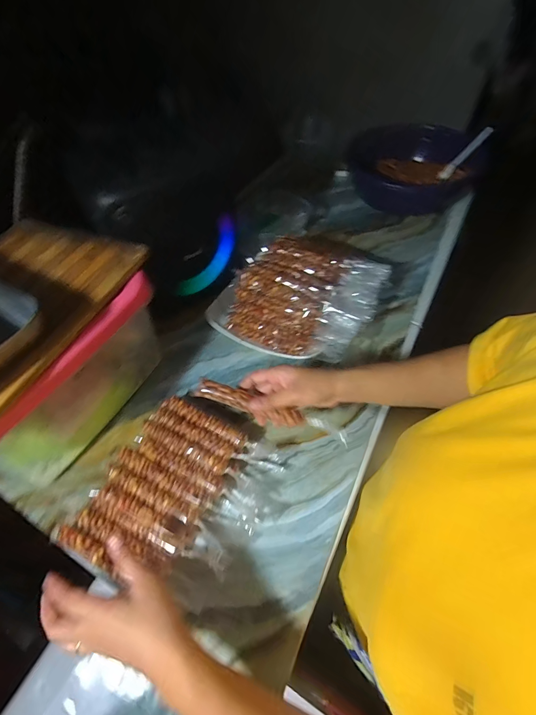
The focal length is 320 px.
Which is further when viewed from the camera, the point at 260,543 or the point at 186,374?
the point at 186,374

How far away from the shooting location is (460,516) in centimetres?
22.7

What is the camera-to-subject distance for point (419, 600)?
9.06 inches

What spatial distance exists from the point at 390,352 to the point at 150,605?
1.679 feet

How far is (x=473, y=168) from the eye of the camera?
35.45 inches

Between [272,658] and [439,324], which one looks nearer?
[272,658]

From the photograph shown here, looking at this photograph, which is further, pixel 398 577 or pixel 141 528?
pixel 141 528

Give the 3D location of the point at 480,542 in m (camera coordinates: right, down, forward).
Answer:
(0.137, 0.119, 0.208)

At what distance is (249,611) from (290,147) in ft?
3.603

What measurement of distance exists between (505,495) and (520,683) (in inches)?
3.63

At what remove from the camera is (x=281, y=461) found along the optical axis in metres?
0.487

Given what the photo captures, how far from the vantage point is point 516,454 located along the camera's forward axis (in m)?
0.214

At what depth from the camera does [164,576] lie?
396 mm

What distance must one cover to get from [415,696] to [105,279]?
0.505 metres

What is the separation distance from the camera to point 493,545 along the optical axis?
0.201 metres

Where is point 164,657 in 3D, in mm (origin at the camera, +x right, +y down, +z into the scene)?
(-91, 264, 284)

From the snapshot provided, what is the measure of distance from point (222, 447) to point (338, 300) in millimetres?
324

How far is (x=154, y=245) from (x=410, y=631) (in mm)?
650

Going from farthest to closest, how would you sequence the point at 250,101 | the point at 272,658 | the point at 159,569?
1. the point at 250,101
2. the point at 159,569
3. the point at 272,658

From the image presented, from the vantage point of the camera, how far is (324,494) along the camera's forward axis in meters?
0.455

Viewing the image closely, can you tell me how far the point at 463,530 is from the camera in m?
0.221

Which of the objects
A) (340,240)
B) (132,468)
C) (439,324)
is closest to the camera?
(132,468)

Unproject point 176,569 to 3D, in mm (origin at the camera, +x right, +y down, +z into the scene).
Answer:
(-113, 262, 399)
